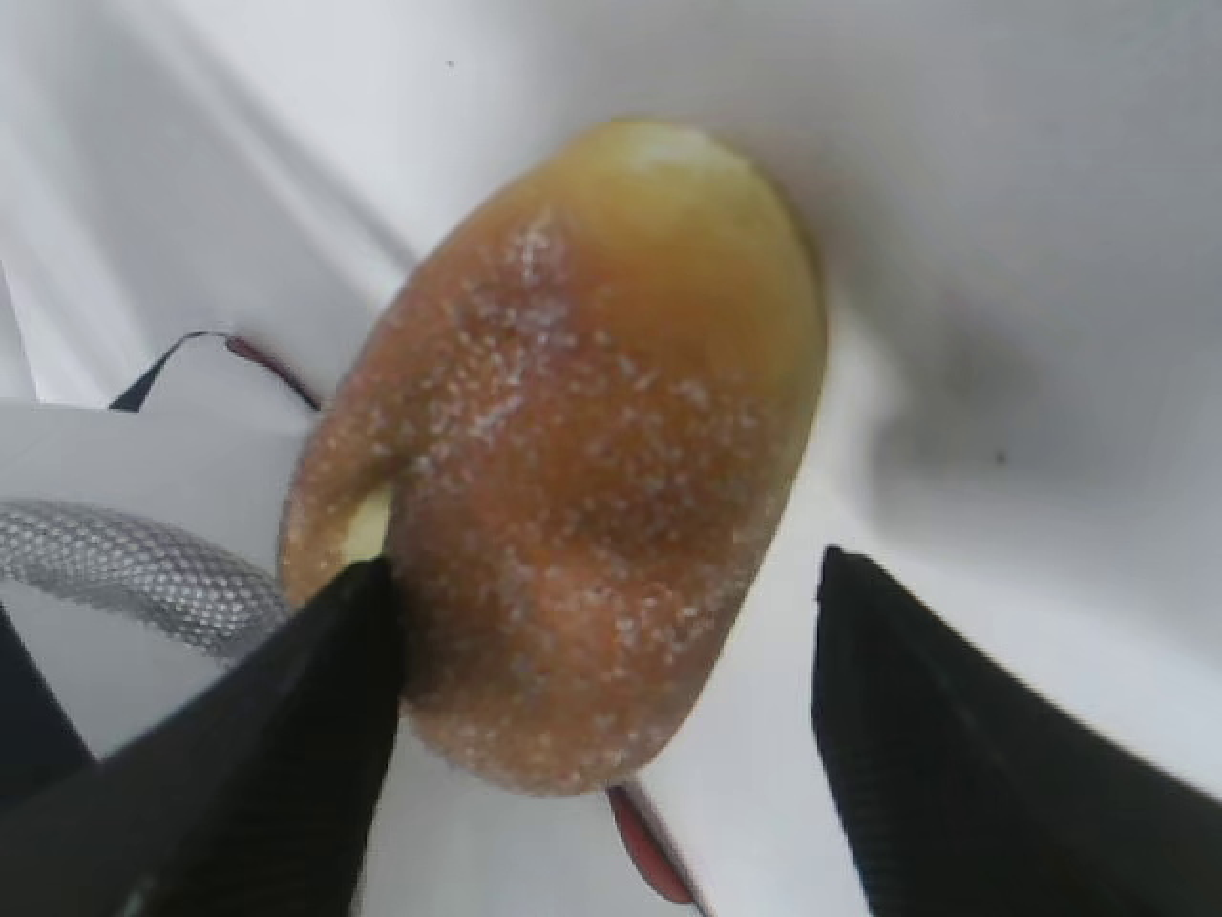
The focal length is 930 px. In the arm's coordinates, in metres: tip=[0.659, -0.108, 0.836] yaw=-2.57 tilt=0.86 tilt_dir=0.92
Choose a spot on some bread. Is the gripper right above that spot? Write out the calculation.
Bread: pixel (575, 461)
Going straight down, the gripper lands at: (606, 620)
Error right in the image ≈ -0.001 m
Error up in the image ≈ 0.029 m
Image right, in the arm's axes = (cos(yaw), sin(yaw)) = (cos(-2.57), sin(-2.57)) = (-0.841, -0.541)
Image up, in the arm's axes = (-sin(yaw), cos(yaw)) = (0.541, -0.841)
Move = error right · image right + error up · image up = -0.001 · (-0.841, -0.541) + 0.029 · (0.541, -0.841) = (0.017, -0.024) m
Target = tip + move = (0.659, -0.108) + (0.017, -0.024) = (0.676, -0.132) m
Length of the move = √(0.017² + (-0.024)²) = 0.029 m
Lined up (within 0.02 m)? 0.029 ≥ 0.02, so no
